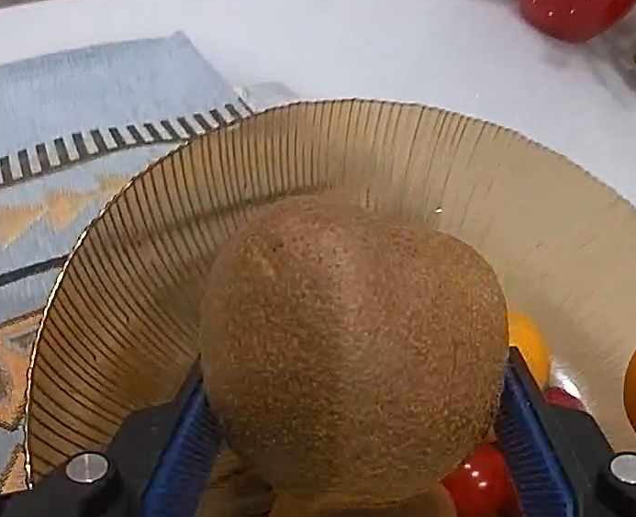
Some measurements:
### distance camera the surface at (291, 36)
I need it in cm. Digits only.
42.1

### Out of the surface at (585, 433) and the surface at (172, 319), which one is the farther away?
surface at (172, 319)

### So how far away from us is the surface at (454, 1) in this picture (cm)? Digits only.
56.2

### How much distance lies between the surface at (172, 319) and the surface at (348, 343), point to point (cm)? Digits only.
13.4

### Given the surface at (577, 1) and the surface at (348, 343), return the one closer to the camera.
surface at (348, 343)

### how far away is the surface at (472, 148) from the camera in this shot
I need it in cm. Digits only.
25.2

